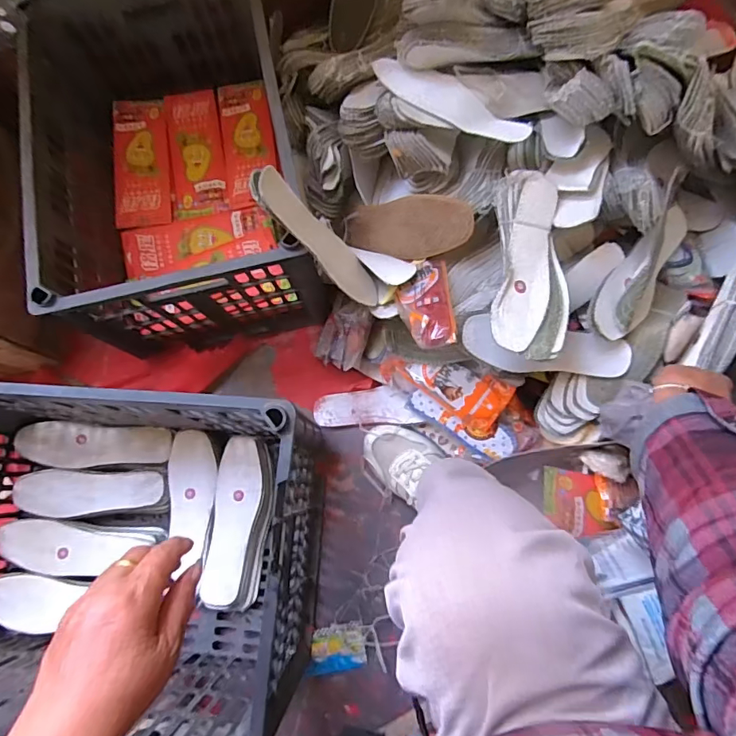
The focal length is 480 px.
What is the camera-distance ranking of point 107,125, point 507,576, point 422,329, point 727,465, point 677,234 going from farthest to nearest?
point 107,125 → point 677,234 → point 422,329 → point 727,465 → point 507,576

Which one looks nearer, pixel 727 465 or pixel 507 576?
pixel 507 576

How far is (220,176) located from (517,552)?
764 mm

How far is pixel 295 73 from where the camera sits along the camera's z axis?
664mm

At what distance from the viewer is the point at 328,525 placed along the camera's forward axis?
74.6 centimetres

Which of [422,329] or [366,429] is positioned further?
[366,429]

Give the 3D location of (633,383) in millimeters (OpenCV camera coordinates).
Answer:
(319, 17, 575)

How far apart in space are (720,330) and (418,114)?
17.38 inches

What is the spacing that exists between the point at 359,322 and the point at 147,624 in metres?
0.500

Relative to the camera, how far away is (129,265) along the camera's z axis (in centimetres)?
77.8

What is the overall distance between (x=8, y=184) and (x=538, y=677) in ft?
2.808

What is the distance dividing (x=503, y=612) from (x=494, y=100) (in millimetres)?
587

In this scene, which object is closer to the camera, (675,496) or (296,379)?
(675,496)

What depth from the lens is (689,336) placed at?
585mm

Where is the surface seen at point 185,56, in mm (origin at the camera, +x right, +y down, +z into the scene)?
(-306, -524, 779)

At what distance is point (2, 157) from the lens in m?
0.685

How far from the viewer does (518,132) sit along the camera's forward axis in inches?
22.08

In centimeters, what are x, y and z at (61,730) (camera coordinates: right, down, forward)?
(-16.8, 19.8, 27.0)

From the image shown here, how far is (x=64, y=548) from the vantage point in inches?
28.39

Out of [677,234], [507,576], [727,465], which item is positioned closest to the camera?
[507,576]

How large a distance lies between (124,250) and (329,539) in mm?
572

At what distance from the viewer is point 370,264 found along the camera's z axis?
2.041ft

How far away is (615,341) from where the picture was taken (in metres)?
0.601
